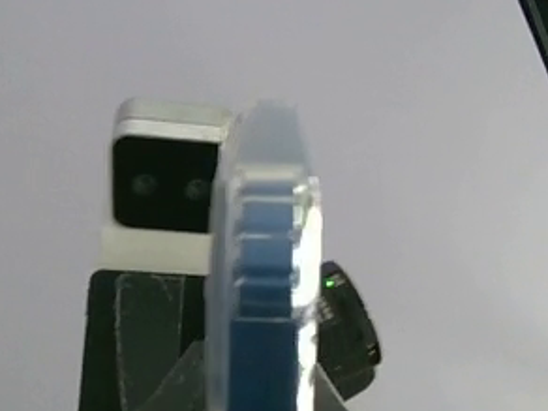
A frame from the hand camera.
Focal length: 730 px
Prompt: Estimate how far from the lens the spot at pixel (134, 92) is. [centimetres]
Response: That's 82.8 cm.

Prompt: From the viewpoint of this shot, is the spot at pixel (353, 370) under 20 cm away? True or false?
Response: False

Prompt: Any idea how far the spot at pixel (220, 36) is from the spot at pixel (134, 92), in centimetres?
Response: I get 11.6 cm.

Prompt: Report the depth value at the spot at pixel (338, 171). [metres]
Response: Estimated at 0.874 m.

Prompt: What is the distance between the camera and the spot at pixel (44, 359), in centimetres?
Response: 82.9 cm, roughly.

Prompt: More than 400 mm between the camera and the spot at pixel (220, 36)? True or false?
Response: True

